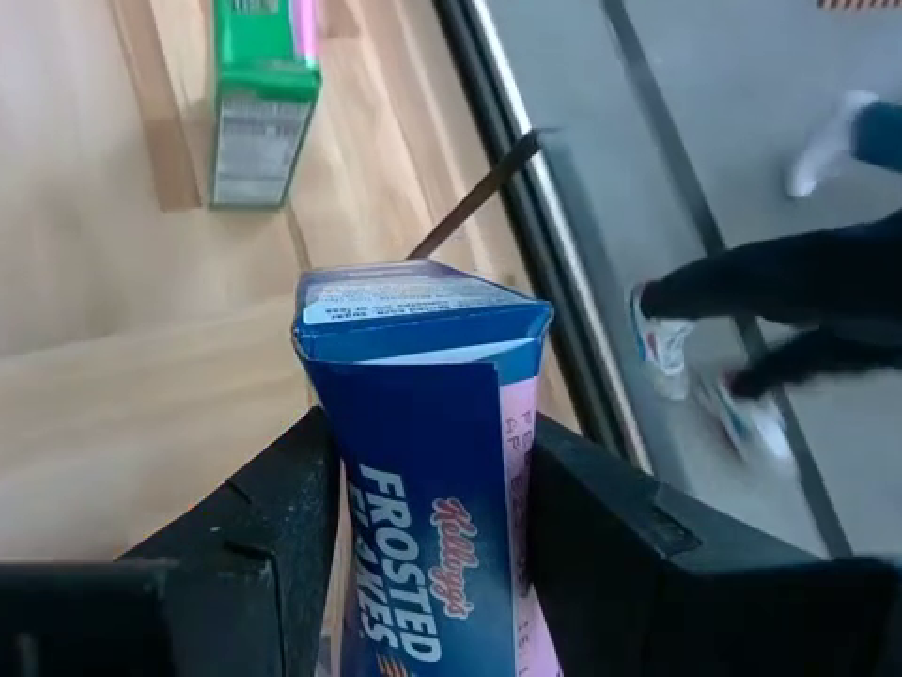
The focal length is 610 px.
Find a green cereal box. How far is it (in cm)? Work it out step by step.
Position in the image: (267, 68)
Edge pixels: (215, 102), (315, 103)
Span in pixels = √((315 - 215)² + (103 - 102)²) = 100 px
Actual span ≈ 4.0 cm
Distance from the camera = focal length · actual span / span in pixels = 610 · 4.0 / 100 = 24.4 cm
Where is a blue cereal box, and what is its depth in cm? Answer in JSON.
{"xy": [418, 337], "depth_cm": 8.9}
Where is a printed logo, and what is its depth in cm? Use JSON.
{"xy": [451, 518], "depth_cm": 8.9}
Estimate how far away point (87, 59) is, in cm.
34.1
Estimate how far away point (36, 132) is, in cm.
32.3
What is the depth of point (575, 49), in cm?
162.0
